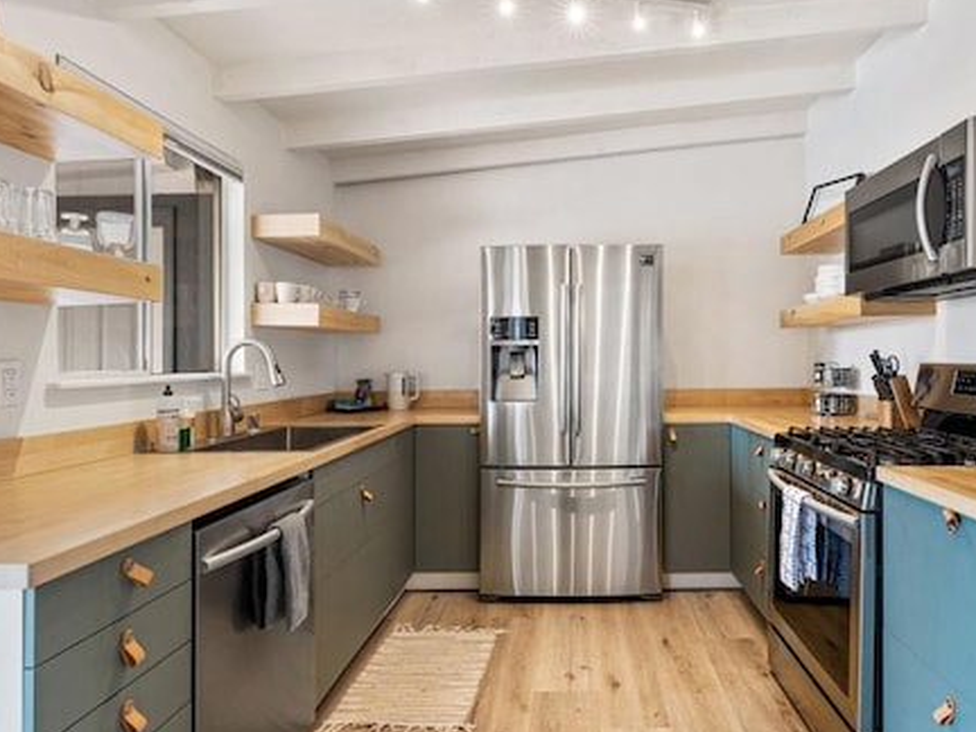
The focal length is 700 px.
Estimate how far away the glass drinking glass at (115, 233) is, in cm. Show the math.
Opposite edges: (117, 211), (117, 256)
Actual size ≈ 11.6 cm
Size in the image = 256 - 211 = 45 px
Depth = focal length × actual size / size in the image = 700 × 11.6 / 45 = 180.4 cm
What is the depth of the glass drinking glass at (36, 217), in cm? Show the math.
Opposite edges: (38, 187), (38, 239)
Actual size ≈ 11.7 cm
Size in the image = 239 - 187 = 52 px
Depth = focal length × actual size / size in the image = 700 × 11.7 / 52 = 157.5 cm
